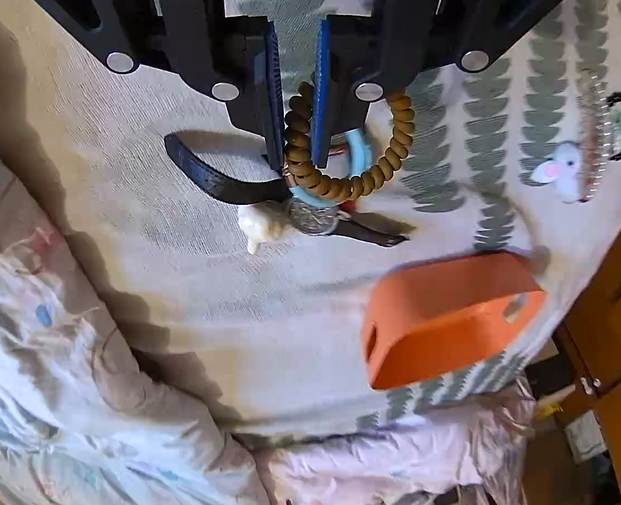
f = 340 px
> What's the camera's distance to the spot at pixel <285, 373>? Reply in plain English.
It's roughly 45.0cm from the lens.
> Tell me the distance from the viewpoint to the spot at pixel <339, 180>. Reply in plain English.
Close to 13.8cm.
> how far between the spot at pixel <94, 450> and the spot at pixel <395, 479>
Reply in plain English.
Approximately 69.6cm.
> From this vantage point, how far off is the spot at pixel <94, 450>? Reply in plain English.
Maybe 54.0cm.
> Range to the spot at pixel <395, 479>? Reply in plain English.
About 69.1cm.
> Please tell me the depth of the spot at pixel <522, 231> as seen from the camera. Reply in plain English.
It's roughly 30.5cm from the lens.
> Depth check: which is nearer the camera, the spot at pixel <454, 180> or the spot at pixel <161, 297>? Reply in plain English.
The spot at pixel <454, 180>, it seems.
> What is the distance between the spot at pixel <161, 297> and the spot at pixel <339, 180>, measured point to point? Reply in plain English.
roughly 22.8cm
